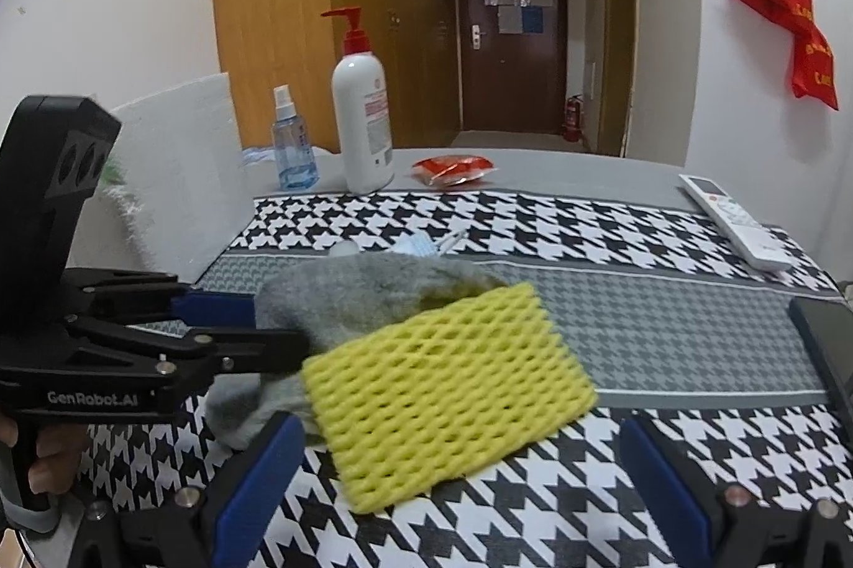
For the white remote versus the sponge in the camera frame, the vertical direction is up.
Which way the white remote moves to reach the sponge, left or right in the image: left.
the white remote is the destination; in depth from the camera, the sponge goes farther
